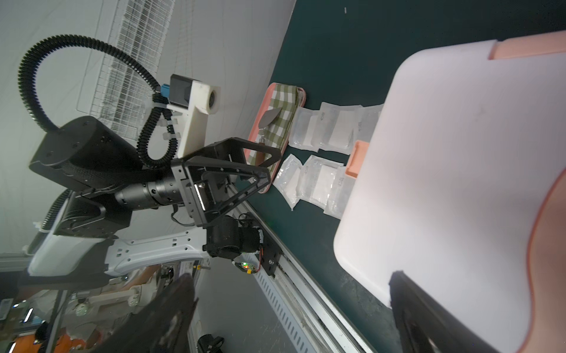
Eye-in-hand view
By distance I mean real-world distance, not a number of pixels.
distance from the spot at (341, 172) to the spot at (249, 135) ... 40 cm
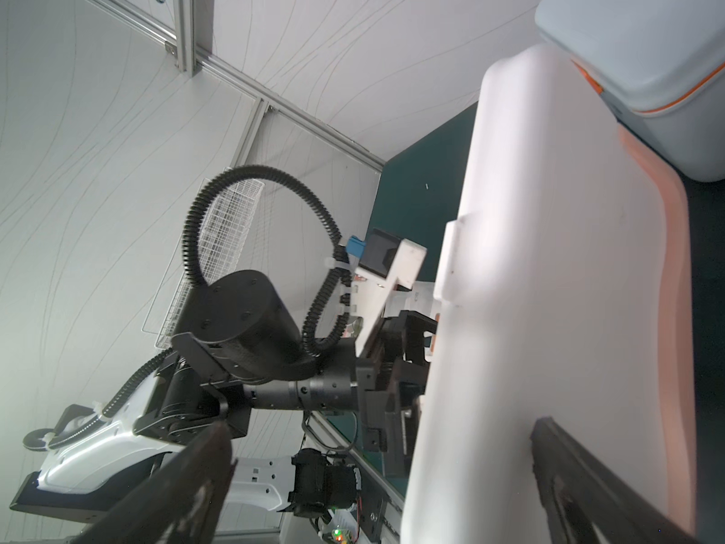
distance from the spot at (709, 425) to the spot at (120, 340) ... 92 cm
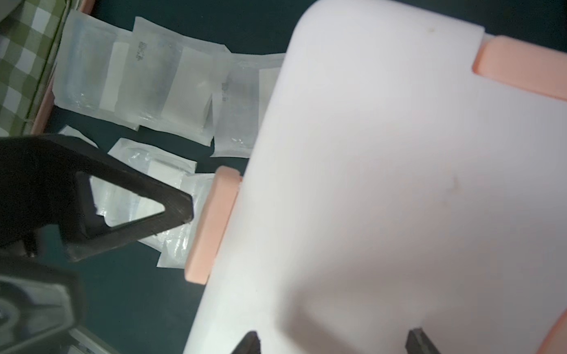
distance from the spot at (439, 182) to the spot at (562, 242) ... 4 cm
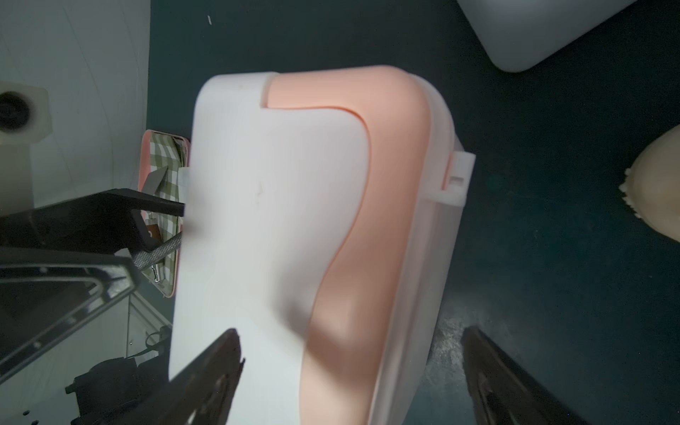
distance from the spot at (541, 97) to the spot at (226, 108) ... 22 cm
